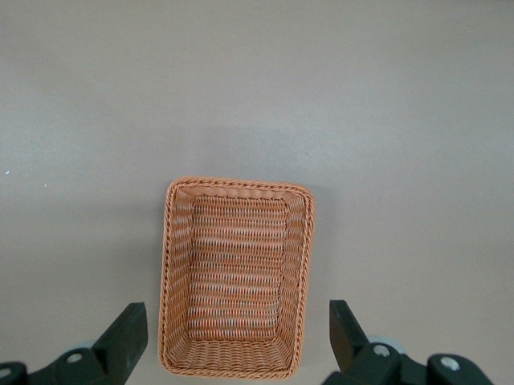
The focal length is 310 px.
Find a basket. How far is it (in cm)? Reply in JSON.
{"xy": [238, 236], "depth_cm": 57.0}
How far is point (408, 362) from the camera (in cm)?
10.3
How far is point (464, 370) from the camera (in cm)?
9.1
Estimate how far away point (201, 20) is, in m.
0.546
